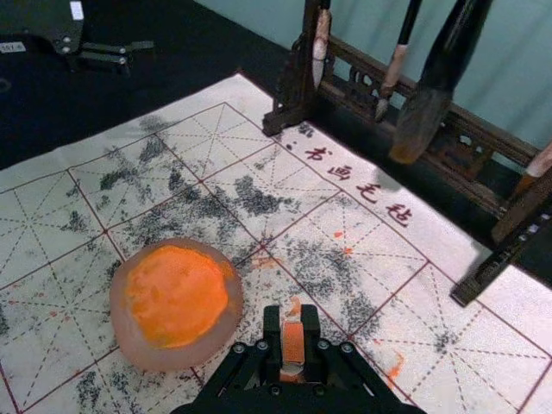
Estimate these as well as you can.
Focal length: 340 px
sensor-to-point at <440, 189> distance:
33.1 centimetres
range to the point at <168, 67>:
47.9 centimetres
farthest of the point at <108, 332> and the point at <225, 43>:
the point at <225, 43>
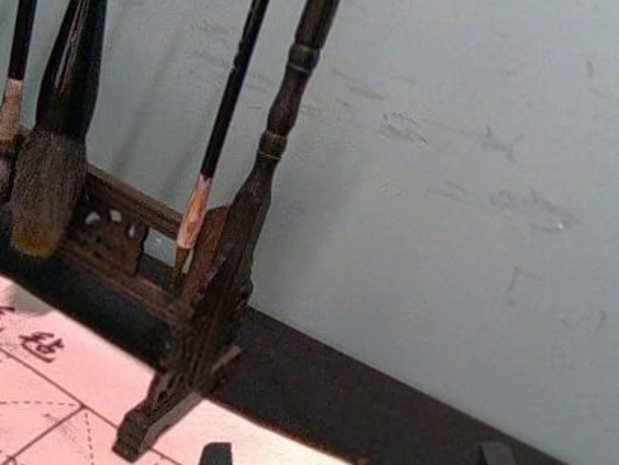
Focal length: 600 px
sensor-to-point at <522, 234> distance:
38.1 centimetres
range to the point at <34, 53>:
46.6 centimetres
farthest of the point at <506, 47> and the point at <179, 76>:
the point at <179, 76>
